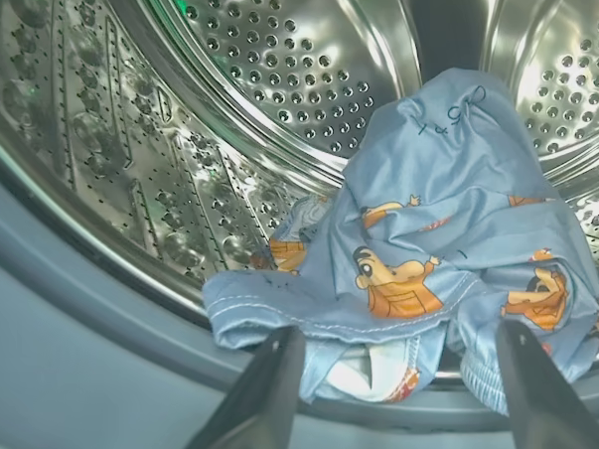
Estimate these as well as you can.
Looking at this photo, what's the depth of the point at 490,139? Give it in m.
0.236 meters

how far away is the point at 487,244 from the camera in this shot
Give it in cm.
22.1 centimeters

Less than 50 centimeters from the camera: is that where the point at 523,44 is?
Yes

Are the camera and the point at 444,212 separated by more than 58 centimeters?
No

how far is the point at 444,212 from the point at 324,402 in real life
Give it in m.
0.112 meters

